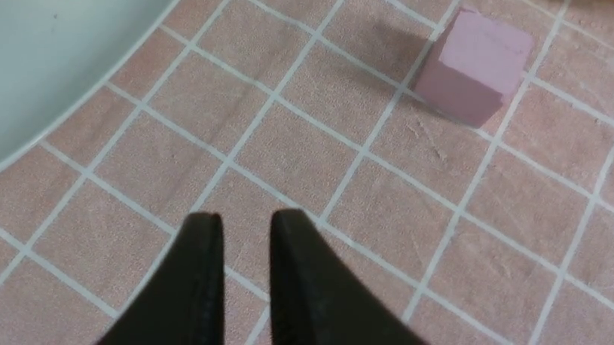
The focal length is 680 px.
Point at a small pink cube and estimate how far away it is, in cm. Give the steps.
Position in the image: (471, 74)
Opposite edges: (453, 117), (494, 20)
Size in the image = √((494 − 453)² + (117 − 20)²) = 105 px
Real size ≈ 4.8 cm
Depth = focal length × real size ÷ size in the image = 680 × 4.8 ÷ 105 = 31.1 cm
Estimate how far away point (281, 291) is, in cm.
10.4
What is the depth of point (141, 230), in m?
0.291
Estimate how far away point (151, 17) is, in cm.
32.1
